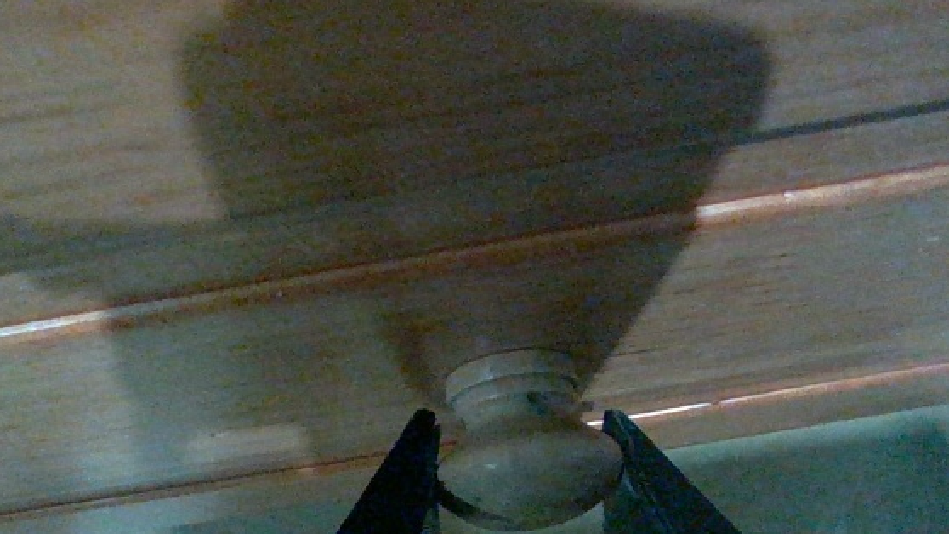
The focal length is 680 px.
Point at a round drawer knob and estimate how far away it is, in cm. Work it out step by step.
Location: (528, 470)
Endpoints: (487, 356), (553, 524)
Size in the image = √((553 - 487)² + (524 - 356)²) = 180 px
Physical size ≈ 2.3 cm
Distance = focal length · physical size / size in the image = 680 · 2.3 / 180 = 8.7 cm
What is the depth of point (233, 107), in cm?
5.6
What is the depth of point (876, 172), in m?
0.068
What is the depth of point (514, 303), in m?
0.082
